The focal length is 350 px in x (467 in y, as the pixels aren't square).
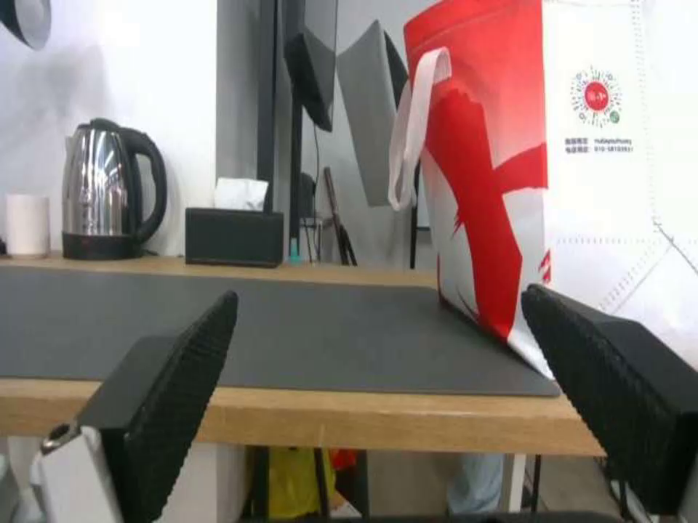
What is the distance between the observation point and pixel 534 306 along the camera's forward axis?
0.379 ft

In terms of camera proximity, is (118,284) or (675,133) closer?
(675,133)

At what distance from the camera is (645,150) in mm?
308

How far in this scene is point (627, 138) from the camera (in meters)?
0.309

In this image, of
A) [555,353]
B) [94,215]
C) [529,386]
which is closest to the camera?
[555,353]

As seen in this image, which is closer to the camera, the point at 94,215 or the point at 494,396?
the point at 494,396

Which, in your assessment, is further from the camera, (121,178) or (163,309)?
(121,178)

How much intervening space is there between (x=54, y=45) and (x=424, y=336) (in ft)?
3.530

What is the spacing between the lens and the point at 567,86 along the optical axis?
0.313 m

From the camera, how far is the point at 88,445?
6.6 centimetres

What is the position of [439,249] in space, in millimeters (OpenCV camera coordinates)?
(113, -19, 452)

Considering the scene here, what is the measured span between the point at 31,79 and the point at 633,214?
1256mm

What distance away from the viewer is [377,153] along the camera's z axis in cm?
204.2

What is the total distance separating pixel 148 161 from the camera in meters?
0.908

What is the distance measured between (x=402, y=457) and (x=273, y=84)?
52.05 inches

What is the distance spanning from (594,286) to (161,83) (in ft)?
3.212

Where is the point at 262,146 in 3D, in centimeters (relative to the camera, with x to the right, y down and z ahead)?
(-26.2, -27.5, 104.1)

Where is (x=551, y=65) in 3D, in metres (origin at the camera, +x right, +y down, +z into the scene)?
(0.181, -0.139, 0.315)

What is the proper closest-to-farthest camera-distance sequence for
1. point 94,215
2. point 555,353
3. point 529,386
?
point 555,353, point 529,386, point 94,215

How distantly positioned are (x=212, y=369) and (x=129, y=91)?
1.013 metres

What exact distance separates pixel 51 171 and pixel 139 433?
3.765ft

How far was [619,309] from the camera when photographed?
307 mm

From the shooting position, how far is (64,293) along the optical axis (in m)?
0.494
